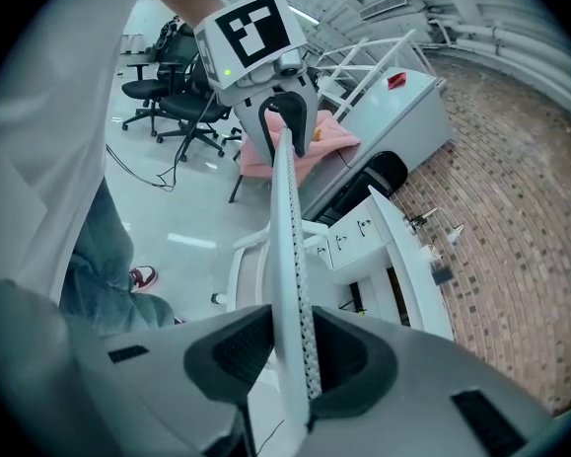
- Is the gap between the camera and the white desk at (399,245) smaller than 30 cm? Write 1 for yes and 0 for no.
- 0
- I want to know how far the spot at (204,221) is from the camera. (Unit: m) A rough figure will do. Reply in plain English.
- From where the picture was taken, the spot at (204,221) is about 0.96 m away.
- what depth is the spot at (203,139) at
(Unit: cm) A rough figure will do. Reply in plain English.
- Looking through the camera, the spot at (203,139) is about 125 cm away.
